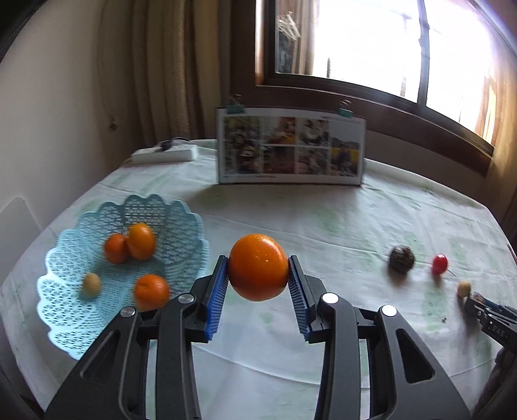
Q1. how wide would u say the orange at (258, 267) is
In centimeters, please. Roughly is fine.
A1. I'd estimate 3 centimeters.

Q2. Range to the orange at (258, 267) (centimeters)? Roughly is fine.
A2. The depth is 10 centimeters.

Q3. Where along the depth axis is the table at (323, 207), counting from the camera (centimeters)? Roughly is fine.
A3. The camera is 31 centimeters from the table at (323, 207).

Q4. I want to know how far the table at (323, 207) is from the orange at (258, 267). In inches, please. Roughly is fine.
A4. Just about 9 inches.

